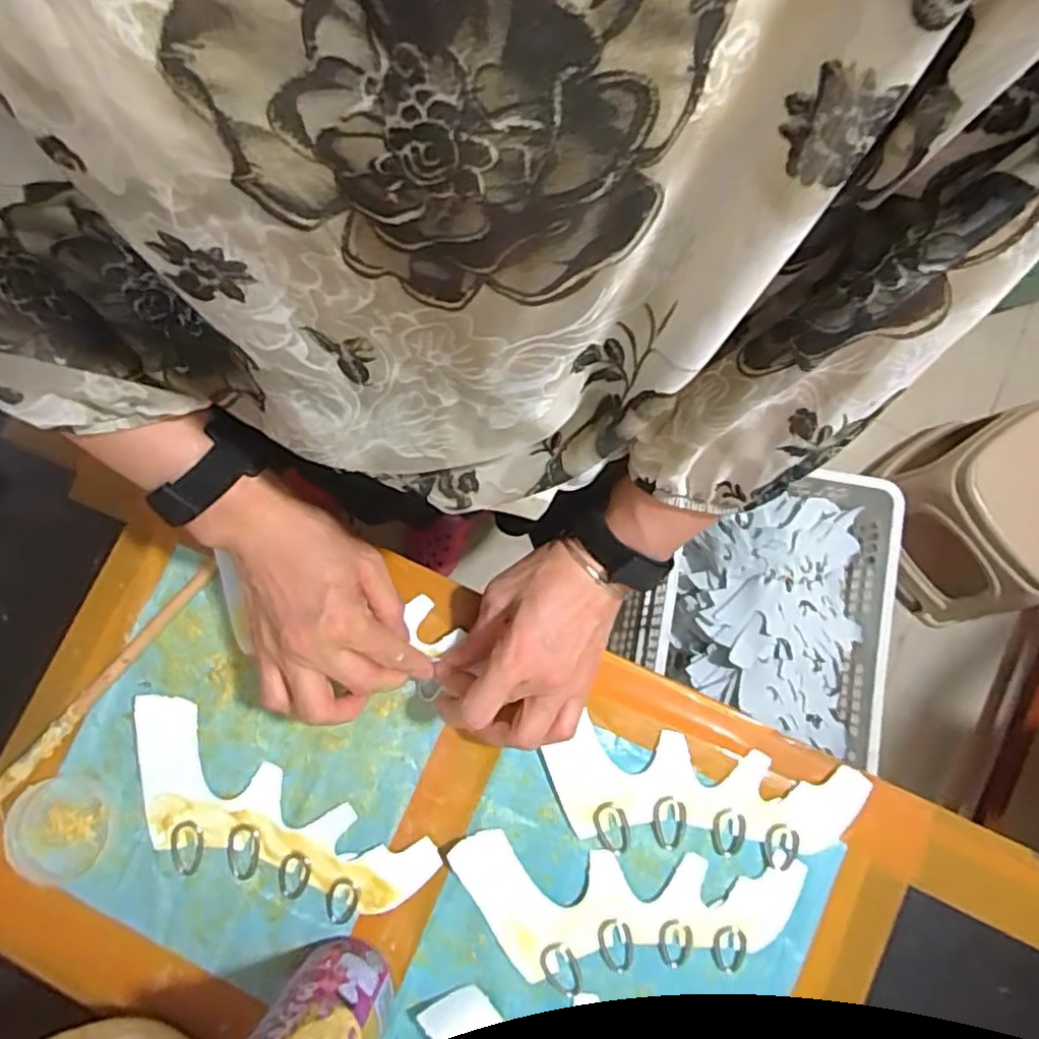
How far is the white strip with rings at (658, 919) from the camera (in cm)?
41.9
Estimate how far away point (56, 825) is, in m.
0.419
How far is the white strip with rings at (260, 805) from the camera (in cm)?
42.7
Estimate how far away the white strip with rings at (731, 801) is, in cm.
42.6
